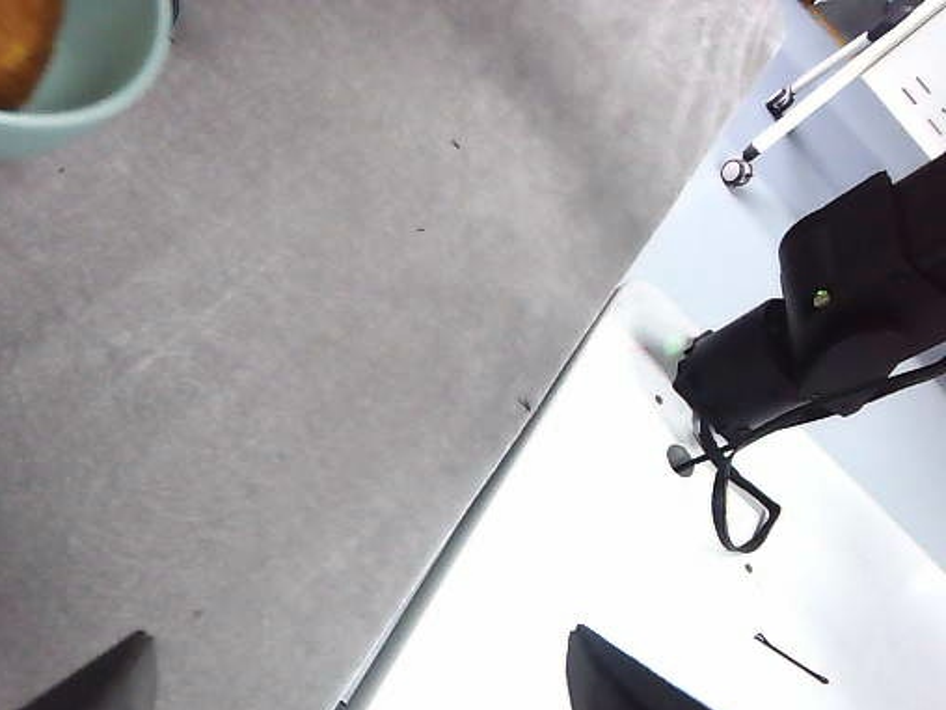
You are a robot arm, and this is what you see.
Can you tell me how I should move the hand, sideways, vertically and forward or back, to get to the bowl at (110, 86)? left by 8.7 cm; up by 8.5 cm; forward by 20.8 cm
